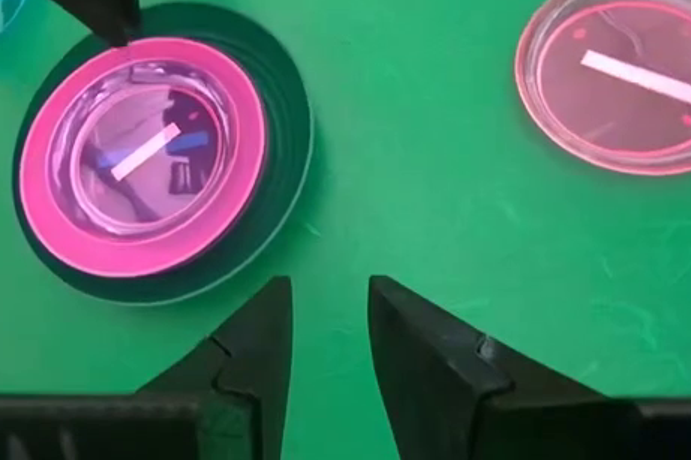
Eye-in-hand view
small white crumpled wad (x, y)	not in frame
the lone pink plate at x=631, y=71 lateral displacement from the gripper axis	right by 0.232 m
